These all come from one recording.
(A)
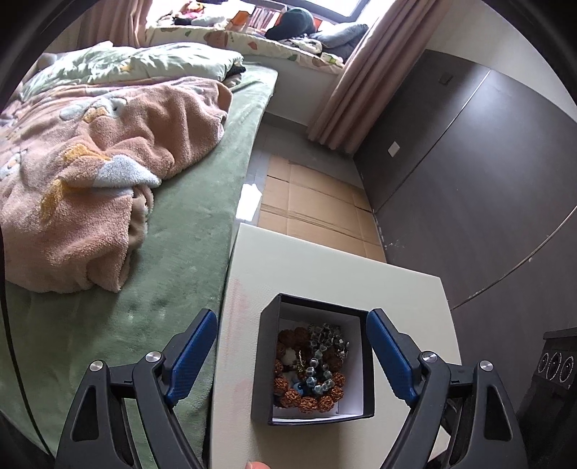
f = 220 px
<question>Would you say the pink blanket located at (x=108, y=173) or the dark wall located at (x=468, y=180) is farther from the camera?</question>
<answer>dark wall</answer>
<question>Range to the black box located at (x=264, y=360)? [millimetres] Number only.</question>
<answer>173</answer>
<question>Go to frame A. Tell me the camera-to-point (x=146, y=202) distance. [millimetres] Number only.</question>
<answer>222</answer>
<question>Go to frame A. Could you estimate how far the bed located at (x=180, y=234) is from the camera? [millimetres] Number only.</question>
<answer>245</answer>
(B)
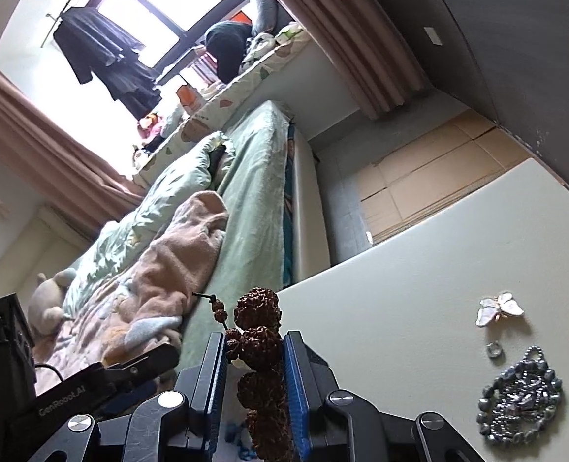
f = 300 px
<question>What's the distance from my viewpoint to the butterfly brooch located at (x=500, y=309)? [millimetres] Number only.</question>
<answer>187</answer>
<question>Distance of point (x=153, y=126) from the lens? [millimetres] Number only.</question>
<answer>2386</answer>
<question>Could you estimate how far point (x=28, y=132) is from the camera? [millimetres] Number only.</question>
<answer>1456</answer>
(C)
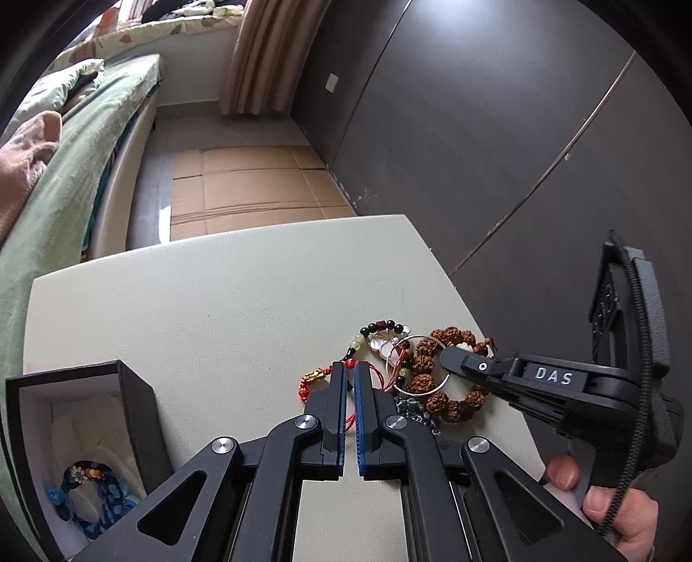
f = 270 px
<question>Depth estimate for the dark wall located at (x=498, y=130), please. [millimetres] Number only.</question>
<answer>444</answer>
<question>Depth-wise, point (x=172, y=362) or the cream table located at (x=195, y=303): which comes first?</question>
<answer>point (x=172, y=362)</answer>
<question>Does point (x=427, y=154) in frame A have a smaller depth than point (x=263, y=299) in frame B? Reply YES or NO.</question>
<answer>NO.</answer>
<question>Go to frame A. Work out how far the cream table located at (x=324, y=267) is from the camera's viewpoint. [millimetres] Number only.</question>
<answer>306</answer>
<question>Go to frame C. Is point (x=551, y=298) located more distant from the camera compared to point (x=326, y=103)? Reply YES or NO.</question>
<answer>NO.</answer>
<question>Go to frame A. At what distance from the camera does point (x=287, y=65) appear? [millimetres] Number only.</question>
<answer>1103</answer>
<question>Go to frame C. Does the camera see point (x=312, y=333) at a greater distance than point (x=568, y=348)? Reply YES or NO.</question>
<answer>NO.</answer>
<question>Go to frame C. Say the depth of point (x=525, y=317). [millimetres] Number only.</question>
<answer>509</answer>
